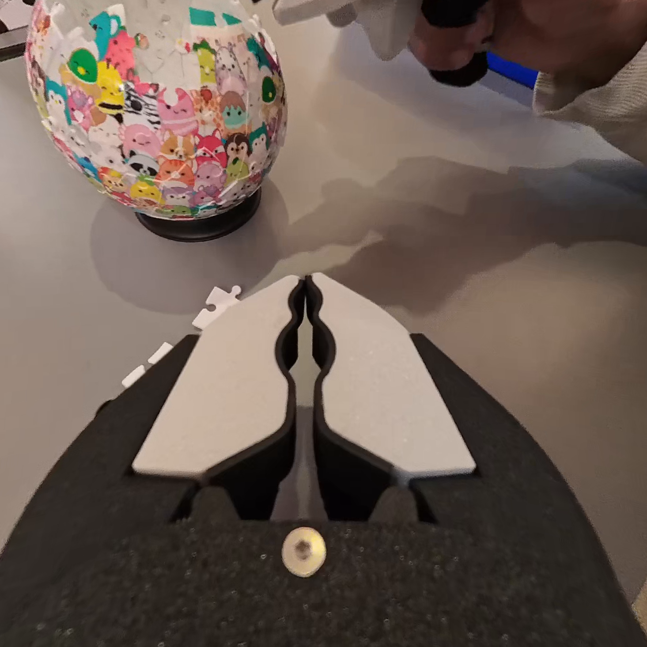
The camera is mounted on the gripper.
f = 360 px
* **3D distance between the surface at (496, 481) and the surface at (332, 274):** 0.181 meters
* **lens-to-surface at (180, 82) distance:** 0.139 meters
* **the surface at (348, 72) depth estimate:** 0.339 meters
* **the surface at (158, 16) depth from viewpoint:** 0.132 meters
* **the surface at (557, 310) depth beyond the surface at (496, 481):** 0.173 meters
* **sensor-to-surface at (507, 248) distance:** 0.257 meters
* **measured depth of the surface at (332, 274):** 0.233 meters
